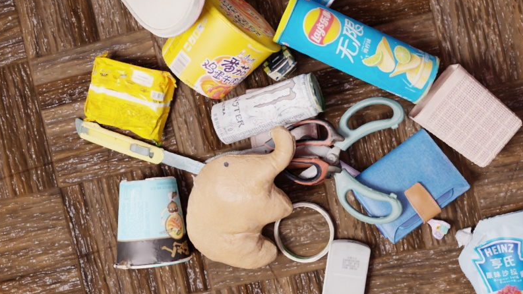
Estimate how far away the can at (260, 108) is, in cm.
81.6
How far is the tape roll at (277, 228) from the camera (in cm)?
86.7
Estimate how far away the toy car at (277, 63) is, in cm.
82.4
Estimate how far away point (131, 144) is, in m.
0.886
